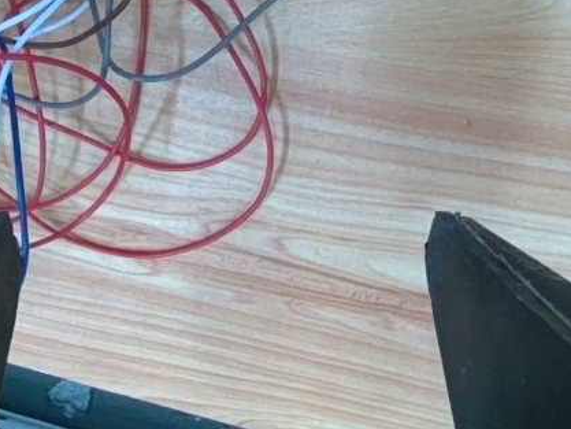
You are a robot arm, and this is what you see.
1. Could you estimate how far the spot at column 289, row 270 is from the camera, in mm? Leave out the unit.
290
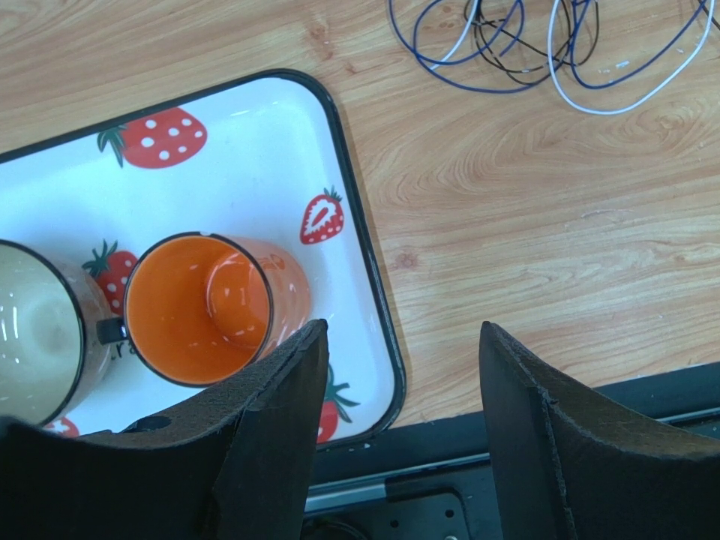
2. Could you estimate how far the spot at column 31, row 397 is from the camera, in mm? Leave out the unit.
361
